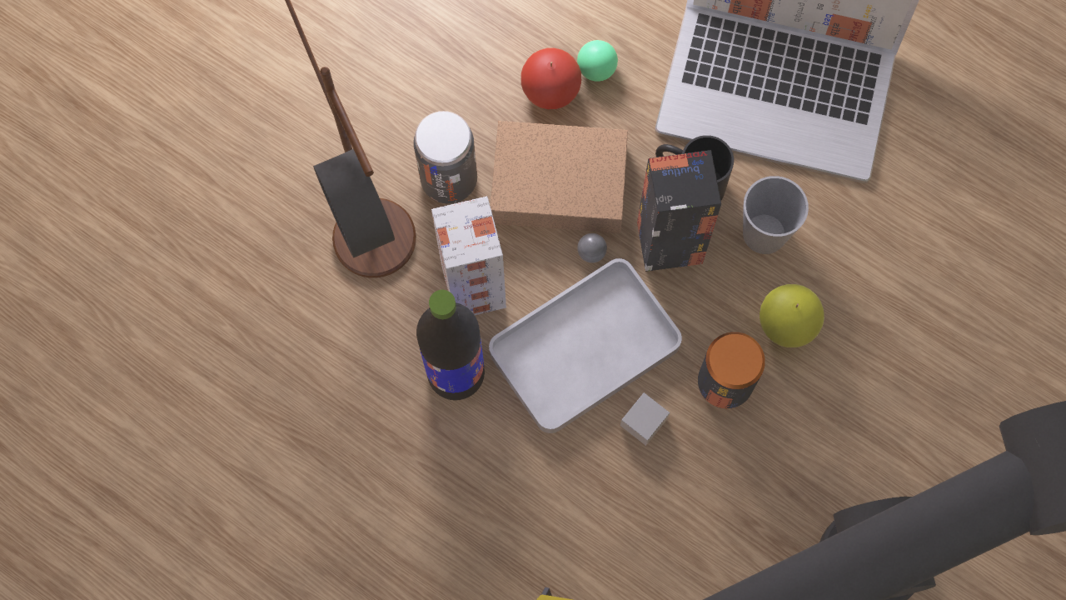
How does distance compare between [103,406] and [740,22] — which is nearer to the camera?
[103,406]

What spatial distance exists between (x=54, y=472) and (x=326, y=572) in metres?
0.379

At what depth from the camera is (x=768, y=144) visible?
206.9cm

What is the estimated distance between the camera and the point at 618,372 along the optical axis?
1.979 metres

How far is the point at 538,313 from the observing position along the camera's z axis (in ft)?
6.533

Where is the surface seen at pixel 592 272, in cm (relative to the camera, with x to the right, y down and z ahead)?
(7.9, -3.6, 199.8)

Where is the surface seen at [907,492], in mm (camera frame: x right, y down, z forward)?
(482, 247, 1932)

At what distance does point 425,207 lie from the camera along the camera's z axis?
2055 mm

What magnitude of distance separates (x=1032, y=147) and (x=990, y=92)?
9.9 cm

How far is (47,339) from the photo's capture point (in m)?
1.998

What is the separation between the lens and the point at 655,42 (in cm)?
213.2

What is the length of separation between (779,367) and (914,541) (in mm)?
576

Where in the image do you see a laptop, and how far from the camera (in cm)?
(786, 79), 209.8 cm

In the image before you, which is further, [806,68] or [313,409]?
[806,68]

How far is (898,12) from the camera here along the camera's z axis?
2.033 m

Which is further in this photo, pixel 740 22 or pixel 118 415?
pixel 740 22

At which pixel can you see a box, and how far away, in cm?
(678, 210), 181.9 cm

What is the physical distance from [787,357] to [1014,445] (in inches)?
23.06

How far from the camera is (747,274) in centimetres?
202.4
